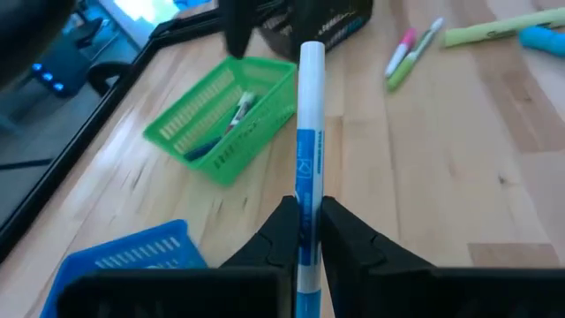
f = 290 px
Give the 3D distance separating the point at x=62, y=85 and the blue marker seen at x=309, y=168. Roughly is fine. Say it as you would aloud. Answer: Three thousand seven hundred fifty-seven millimetres.
What's the as-the-crow-flies distance from the point at x=519, y=194 to the point at x=451, y=119? Roughly is fine. Say it as you would aloud. Answer: Eighty-eight millimetres.
What's the depth of the blue marker seen at x=309, y=168 in this frame? Roughly is fine. Say it as you would aloud. Answer: Ninety-nine millimetres.
